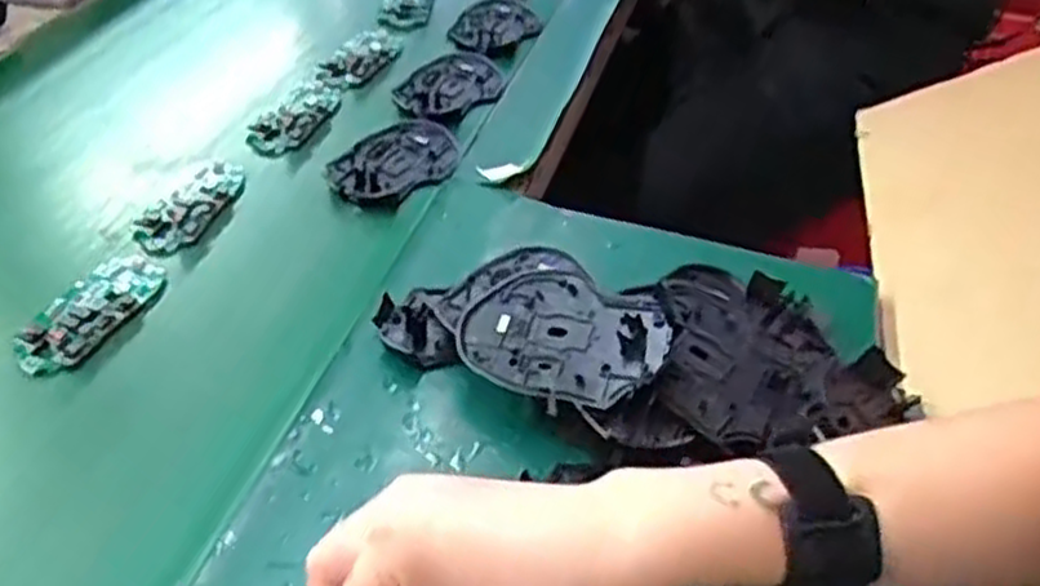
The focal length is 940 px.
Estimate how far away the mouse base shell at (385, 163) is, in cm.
68.9
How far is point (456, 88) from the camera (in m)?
0.770
